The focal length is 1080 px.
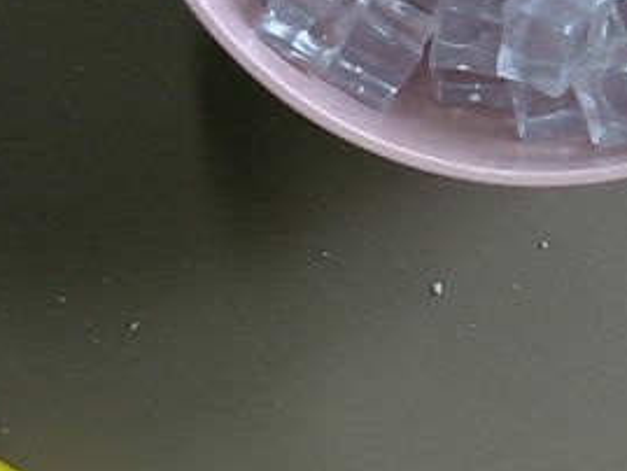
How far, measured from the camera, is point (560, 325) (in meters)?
0.345

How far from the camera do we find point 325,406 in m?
0.355

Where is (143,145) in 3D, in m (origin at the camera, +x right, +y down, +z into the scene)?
(-0.054, -0.029, 0.357)

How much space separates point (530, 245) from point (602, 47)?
0.095 m

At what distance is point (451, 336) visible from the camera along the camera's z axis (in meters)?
0.349

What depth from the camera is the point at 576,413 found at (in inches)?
13.60

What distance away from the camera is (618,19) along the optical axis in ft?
0.861

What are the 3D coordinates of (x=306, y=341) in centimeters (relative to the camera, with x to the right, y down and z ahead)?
(-0.2, 3.5, 35.4)

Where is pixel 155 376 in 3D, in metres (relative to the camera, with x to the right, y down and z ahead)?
(-0.051, 0.046, 0.360)

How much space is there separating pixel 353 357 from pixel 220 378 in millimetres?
44

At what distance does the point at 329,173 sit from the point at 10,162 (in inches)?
4.01

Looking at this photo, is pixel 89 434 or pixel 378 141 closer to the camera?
pixel 378 141

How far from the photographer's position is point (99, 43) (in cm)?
35.7

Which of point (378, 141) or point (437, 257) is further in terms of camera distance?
point (437, 257)

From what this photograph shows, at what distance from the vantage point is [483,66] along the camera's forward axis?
287mm

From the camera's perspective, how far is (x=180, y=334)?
1.177ft

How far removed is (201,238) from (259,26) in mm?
100

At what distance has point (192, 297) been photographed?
358 mm

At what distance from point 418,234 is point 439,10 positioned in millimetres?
85

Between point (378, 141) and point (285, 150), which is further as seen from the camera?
point (285, 150)

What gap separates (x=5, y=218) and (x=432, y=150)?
0.163m
